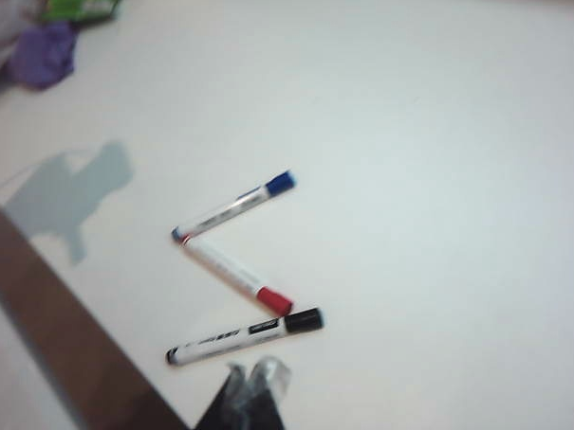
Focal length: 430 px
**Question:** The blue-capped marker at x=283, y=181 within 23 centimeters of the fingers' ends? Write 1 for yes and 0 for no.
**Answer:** 0

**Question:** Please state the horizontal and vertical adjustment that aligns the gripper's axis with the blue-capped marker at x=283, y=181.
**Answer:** 0.5 centimeters to the left and 14.0 centimeters down

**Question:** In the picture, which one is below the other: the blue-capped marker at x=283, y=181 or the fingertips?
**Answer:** the fingertips

